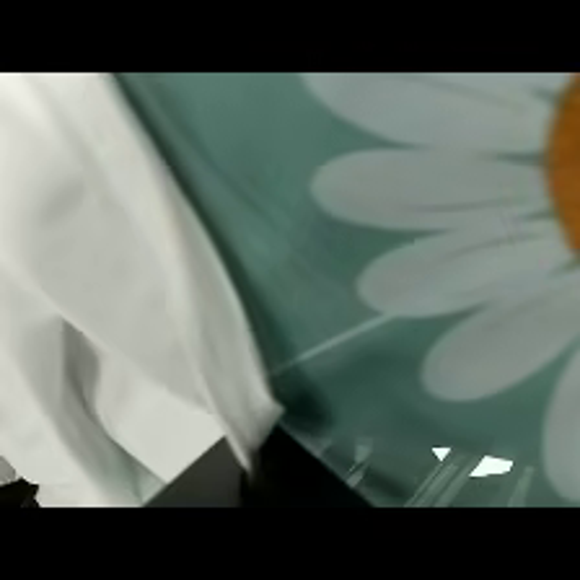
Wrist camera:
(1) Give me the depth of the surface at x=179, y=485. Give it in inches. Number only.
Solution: 6
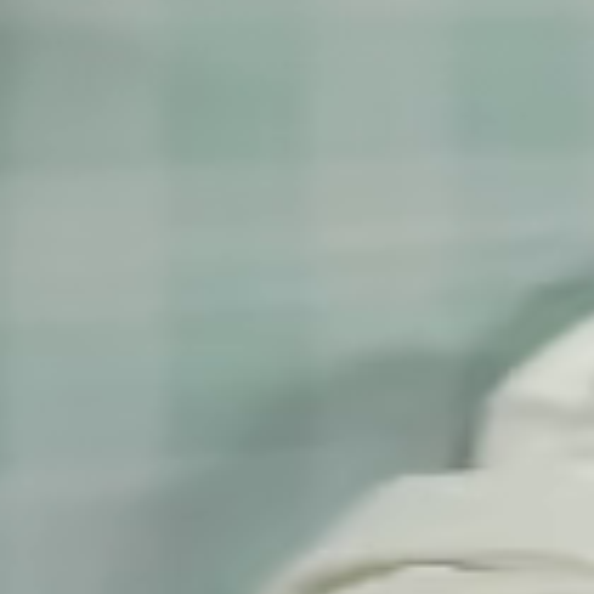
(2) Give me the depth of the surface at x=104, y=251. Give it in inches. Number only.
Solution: 15
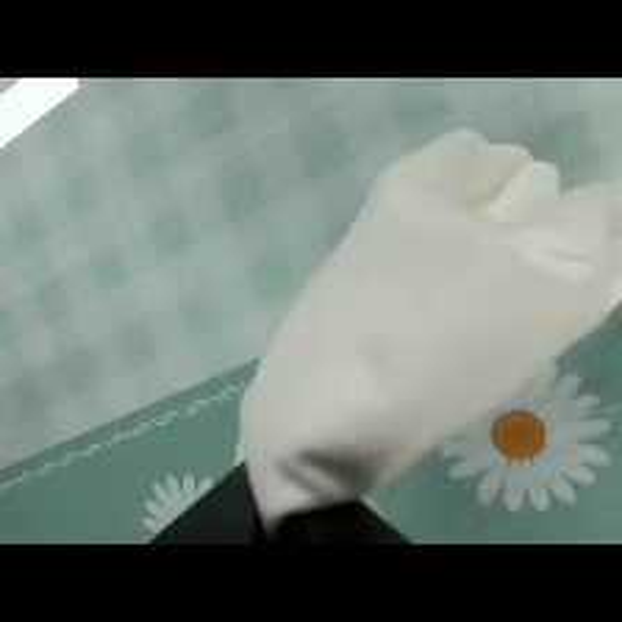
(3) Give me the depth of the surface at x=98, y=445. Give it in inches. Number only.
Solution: 27
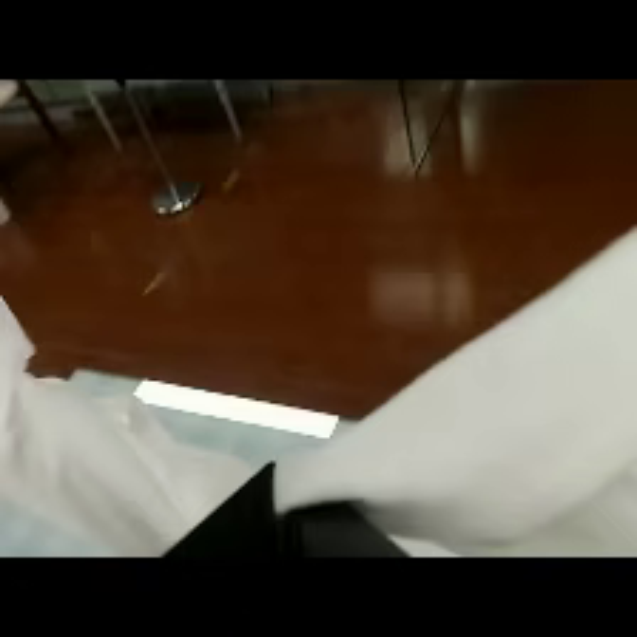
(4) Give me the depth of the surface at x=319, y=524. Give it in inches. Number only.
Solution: 6
